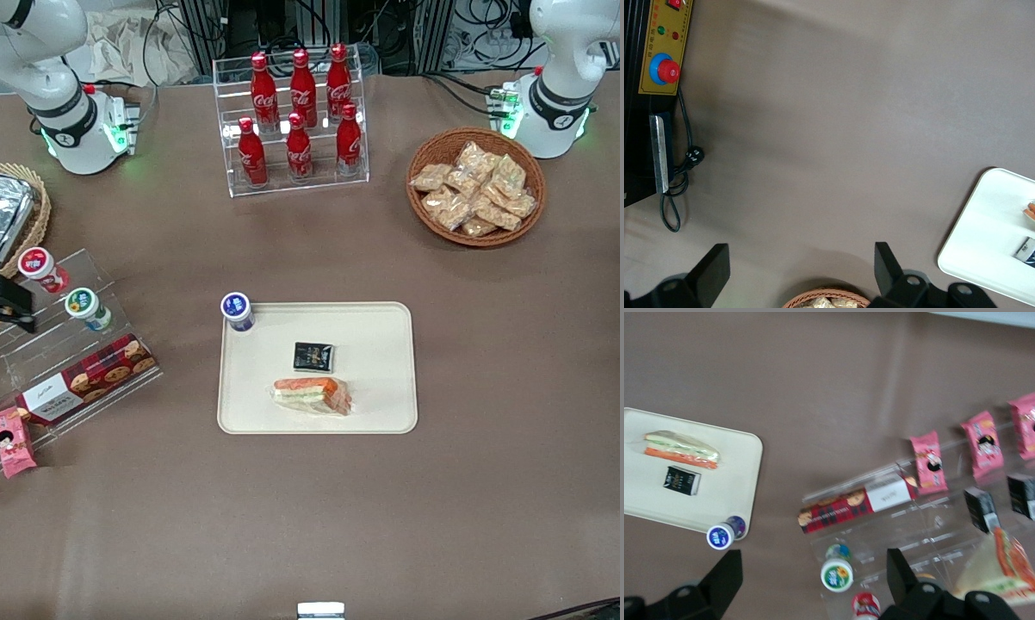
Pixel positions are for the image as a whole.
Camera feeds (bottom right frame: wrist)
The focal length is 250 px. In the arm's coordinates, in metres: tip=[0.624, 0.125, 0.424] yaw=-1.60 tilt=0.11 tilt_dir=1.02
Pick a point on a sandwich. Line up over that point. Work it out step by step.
Sandwich: at (1002, 565)
Where the gripper would land: (846, 475)
Offset right in the image ≈ 0.225 m
Offset up in the image ≈ -0.103 m
Image right, in the arm's axes = (cos(yaw), sin(yaw)) = (cos(-1.60), sin(-1.60)) = (-0.029, -1.000)
Image up, in the arm's axes = (-sin(yaw), cos(yaw)) = (1.000, -0.029)
Move = offset right · image right + offset up · image up = 0.225 · (-0.029, -1.000) + (-0.103) · (1.000, -0.029) = (-0.110, -0.222) m
New position = tip + move = (0.624, 0.125) + (-0.110, -0.222) = (0.514, -0.097) m
Length of the move = √((-0.110)² + (-0.222)²) = 0.248 m
Lined up already (within 0.02 m)? 0.248 ≥ 0.02, so no
